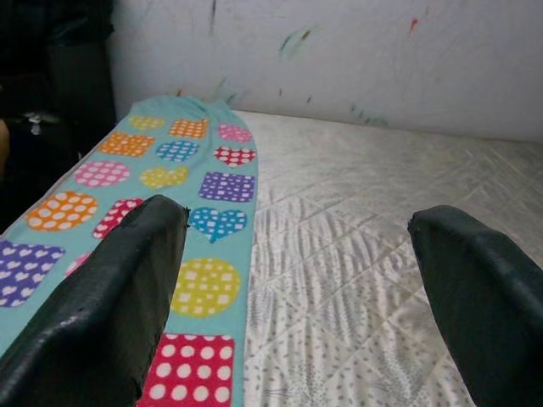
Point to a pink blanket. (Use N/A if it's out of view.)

N/A

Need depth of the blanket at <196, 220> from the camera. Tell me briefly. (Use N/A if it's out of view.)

74.2 cm from the camera.

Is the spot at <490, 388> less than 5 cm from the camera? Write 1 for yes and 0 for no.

0

